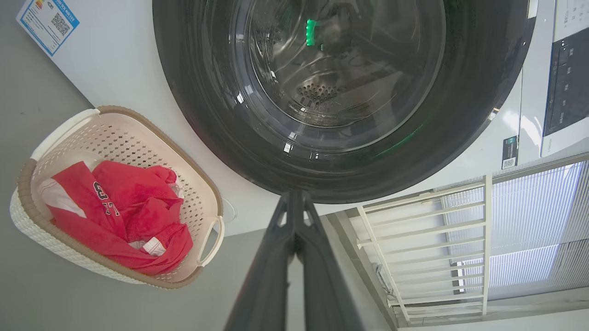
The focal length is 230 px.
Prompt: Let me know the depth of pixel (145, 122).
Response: About 14.8 in from the camera.

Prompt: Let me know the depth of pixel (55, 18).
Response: About 12.7 in from the camera.

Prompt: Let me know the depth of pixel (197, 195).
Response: About 18.5 in from the camera.

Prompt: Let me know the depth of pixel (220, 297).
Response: About 21.8 in from the camera.

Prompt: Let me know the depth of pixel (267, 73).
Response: About 14.6 in from the camera.

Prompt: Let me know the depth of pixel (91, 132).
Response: About 13.3 in from the camera.

